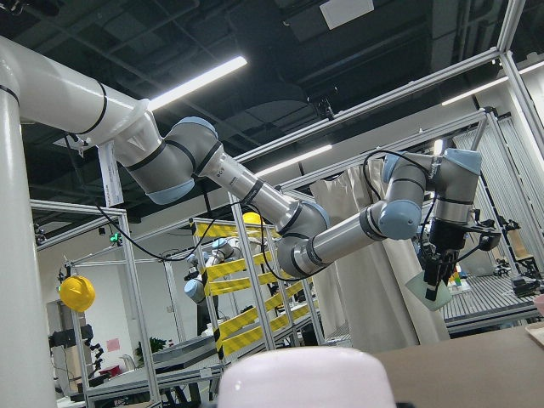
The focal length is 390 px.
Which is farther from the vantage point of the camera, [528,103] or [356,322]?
[356,322]

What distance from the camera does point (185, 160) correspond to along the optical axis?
100.3 cm

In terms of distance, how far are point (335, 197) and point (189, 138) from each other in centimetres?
129.9

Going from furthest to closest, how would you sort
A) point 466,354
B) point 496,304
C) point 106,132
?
1. point 496,304
2. point 466,354
3. point 106,132

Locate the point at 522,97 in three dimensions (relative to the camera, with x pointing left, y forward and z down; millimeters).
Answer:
(-802, 1261, -339)

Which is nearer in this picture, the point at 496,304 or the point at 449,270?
the point at 449,270

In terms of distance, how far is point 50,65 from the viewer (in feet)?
2.314

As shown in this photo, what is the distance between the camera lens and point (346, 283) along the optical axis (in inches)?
83.90

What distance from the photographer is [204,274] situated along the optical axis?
254.0cm

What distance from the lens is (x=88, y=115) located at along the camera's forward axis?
783 mm

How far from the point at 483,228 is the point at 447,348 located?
2.100 ft

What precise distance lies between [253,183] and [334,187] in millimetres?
1167

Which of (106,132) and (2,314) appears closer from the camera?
(2,314)

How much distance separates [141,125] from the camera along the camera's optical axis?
88.6 centimetres

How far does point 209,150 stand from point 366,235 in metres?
0.495

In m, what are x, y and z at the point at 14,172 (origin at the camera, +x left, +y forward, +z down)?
(0.390, 0.591, -0.045)

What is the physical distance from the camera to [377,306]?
2028mm

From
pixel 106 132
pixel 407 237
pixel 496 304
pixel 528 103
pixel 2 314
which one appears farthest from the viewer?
pixel 496 304

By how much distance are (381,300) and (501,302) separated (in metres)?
0.582

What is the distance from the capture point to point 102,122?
0.818 m

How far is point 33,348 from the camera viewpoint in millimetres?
504

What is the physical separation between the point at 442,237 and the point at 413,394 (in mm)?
410

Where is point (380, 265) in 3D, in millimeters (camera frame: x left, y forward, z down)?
(-546, 2000, 320)
